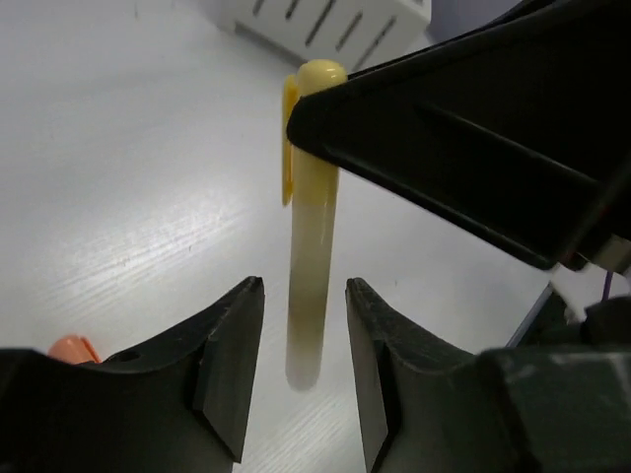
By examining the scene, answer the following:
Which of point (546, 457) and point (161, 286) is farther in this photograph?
point (161, 286)

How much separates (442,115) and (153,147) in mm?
288

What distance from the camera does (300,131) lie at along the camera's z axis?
4.04 inches

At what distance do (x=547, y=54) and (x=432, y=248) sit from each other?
1.203 feet

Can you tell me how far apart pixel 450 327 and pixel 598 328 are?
143 millimetres

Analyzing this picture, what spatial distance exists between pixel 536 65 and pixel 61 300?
0.28 m

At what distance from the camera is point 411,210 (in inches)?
17.65

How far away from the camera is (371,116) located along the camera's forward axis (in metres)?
0.10

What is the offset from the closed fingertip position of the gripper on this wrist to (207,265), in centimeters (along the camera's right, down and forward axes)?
(-8.3, 0.3, 15.8)

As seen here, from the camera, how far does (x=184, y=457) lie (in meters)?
0.07

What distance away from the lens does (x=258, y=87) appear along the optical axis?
40.5 cm

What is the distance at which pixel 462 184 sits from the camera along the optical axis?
0.327 feet

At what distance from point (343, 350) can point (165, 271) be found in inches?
6.42

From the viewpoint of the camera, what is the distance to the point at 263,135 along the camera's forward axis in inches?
15.12

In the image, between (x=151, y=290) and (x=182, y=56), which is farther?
(x=182, y=56)

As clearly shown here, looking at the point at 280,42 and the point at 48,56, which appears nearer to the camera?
the point at 48,56

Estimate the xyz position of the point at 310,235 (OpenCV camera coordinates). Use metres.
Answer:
(-0.003, -0.002, 0.126)

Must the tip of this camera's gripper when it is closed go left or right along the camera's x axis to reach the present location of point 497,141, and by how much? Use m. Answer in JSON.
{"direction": "right", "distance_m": 0.050}

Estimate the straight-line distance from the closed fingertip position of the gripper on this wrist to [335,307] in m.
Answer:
0.21

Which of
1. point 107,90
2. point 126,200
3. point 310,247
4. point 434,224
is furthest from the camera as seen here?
point 434,224

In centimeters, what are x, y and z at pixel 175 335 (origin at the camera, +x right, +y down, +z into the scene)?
(-3.3, 2.2, 8.9)

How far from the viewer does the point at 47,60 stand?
12.04 inches

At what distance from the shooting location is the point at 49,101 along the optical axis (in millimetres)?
295

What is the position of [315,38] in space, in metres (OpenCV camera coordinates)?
(-0.002, -0.214, 0.403)

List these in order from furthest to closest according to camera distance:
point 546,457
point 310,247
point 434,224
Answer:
point 434,224 > point 310,247 > point 546,457

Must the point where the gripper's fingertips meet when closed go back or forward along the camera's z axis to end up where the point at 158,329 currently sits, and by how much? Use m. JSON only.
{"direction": "forward", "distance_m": 0.124}

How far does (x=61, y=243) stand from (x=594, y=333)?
484 mm
